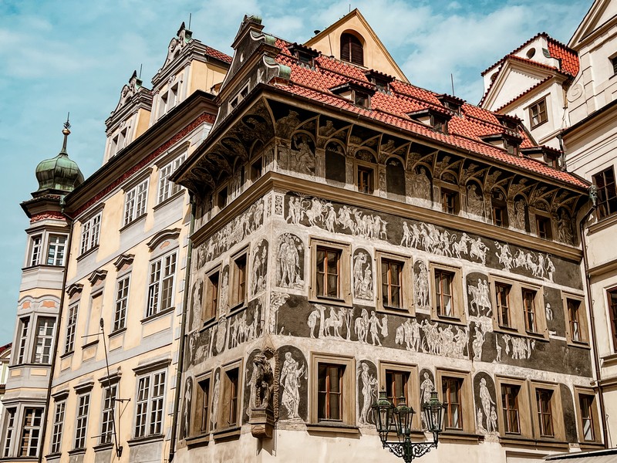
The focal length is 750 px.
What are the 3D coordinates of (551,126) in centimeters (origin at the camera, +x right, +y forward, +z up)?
(746, 2314, 320)

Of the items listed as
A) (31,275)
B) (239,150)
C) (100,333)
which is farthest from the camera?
(31,275)

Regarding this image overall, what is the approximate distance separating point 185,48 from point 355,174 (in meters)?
8.80

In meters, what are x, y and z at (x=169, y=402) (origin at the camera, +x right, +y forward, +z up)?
(-3.46, 18.73, -4.24)

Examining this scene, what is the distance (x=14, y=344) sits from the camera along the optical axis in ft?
86.7

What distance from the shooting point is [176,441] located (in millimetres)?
18062

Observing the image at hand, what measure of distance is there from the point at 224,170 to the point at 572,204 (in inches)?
383

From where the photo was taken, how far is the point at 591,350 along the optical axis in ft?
65.4

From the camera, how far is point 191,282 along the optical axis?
19.6 metres

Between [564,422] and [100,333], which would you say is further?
[100,333]

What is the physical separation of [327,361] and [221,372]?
2646mm

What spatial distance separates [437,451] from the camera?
16.1m

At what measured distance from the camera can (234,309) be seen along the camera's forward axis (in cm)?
1672

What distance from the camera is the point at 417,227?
17969 mm

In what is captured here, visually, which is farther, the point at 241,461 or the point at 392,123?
the point at 392,123

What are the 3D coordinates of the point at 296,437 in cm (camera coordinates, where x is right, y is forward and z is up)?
(-23, 1455, -398)

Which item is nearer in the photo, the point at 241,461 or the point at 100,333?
the point at 241,461

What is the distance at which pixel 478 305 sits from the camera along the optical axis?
59.9 ft

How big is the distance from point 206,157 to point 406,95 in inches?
253

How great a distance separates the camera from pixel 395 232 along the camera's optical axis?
17531mm

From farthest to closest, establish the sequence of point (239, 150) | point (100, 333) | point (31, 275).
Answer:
point (31, 275), point (100, 333), point (239, 150)

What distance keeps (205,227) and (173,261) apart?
72.8 inches

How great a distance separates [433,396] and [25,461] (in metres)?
16.6
